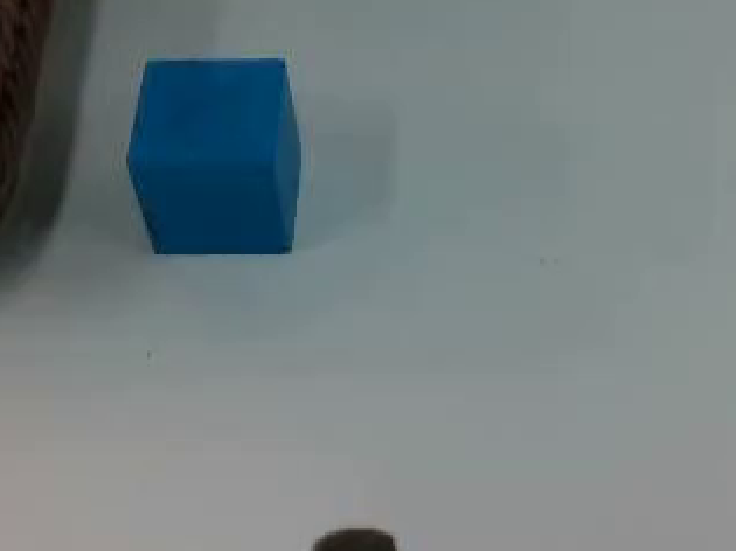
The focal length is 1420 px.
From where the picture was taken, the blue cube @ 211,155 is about 47.0 cm away.
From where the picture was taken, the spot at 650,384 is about 45.9 cm away.
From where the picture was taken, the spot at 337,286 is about 49.5 cm away.
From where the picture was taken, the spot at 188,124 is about 48.0 cm away.
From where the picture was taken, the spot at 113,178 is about 53.5 cm away.
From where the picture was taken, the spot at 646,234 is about 49.9 cm away.
